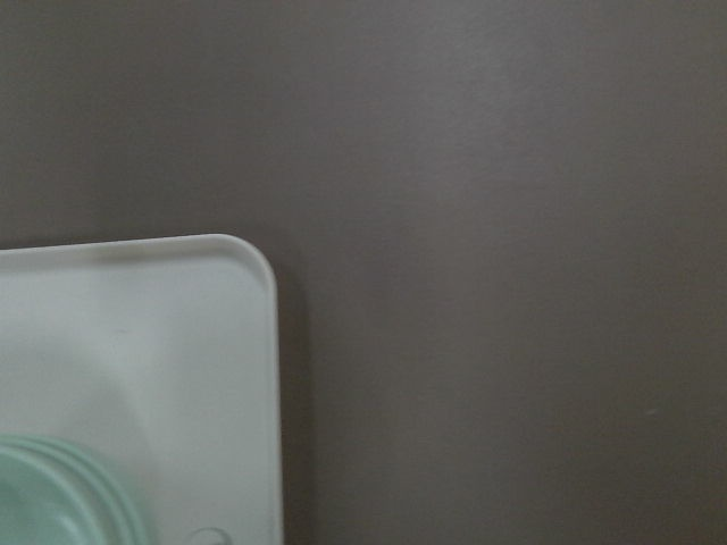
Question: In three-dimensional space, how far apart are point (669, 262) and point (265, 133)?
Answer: 0.245 meters

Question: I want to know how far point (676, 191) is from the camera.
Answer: 0.303 meters

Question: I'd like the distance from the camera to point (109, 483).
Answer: 0.283 meters

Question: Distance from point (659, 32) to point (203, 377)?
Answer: 0.338 meters

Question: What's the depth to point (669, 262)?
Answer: 0.297 meters

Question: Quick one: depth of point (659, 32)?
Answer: 0.317 meters

